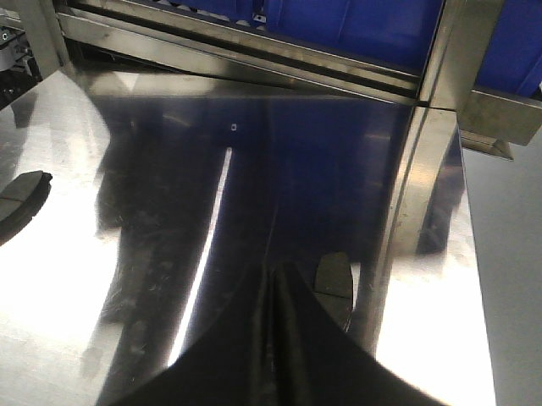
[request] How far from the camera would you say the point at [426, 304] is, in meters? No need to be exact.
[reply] 0.36m
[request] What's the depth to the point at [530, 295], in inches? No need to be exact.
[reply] 48in
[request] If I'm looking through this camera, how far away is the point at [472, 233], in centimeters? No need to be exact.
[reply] 42cm
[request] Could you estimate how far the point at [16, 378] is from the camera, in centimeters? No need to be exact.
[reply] 31cm
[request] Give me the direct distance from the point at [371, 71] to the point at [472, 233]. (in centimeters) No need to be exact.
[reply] 32cm
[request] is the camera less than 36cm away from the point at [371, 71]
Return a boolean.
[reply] false
